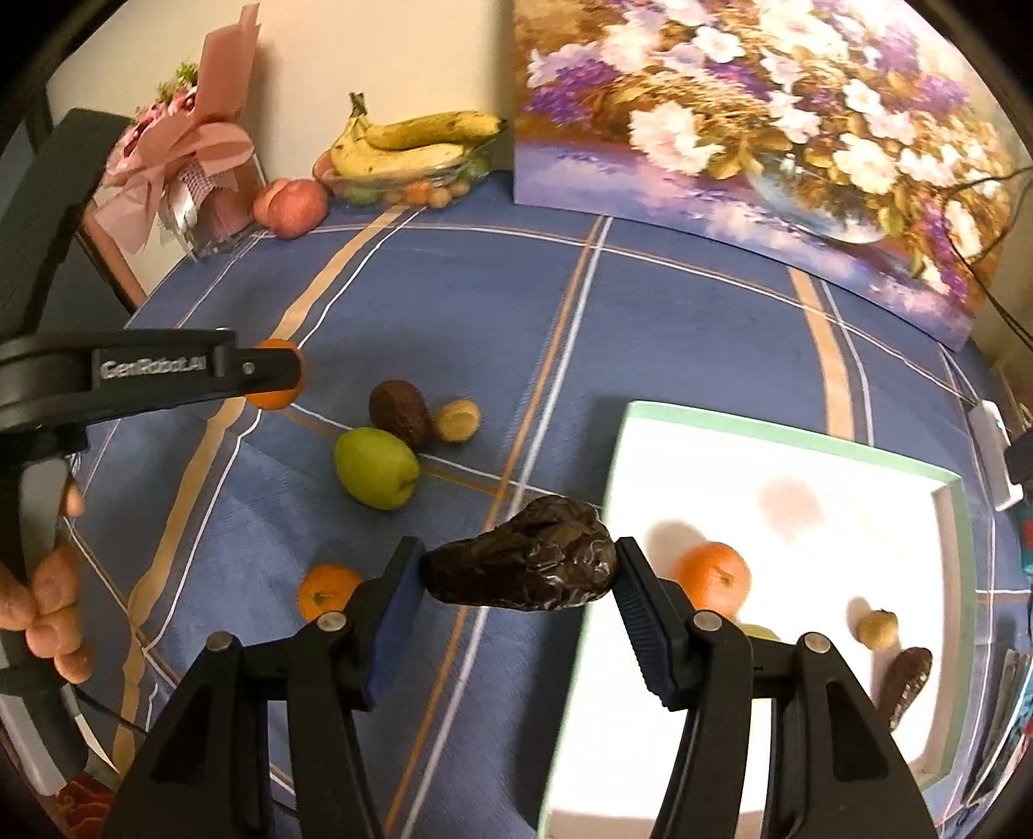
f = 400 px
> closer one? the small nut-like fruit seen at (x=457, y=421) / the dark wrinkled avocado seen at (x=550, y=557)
The dark wrinkled avocado.
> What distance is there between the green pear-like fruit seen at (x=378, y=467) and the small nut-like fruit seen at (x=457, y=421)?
2 inches.
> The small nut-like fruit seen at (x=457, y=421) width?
1 inch.
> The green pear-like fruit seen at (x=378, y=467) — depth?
7 inches.
